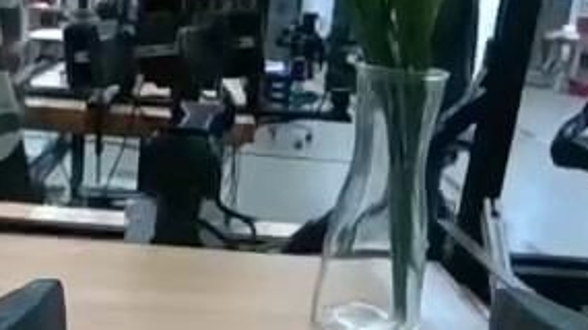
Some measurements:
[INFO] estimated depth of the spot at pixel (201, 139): 74.6cm
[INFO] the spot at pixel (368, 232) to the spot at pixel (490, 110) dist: 47.1cm
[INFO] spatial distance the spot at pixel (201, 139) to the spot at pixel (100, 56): 18.1cm
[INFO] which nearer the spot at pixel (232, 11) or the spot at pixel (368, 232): the spot at pixel (368, 232)
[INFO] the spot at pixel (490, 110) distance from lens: 77.7cm
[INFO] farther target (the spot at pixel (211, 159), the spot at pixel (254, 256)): the spot at pixel (211, 159)
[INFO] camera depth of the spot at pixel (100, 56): 59.4cm
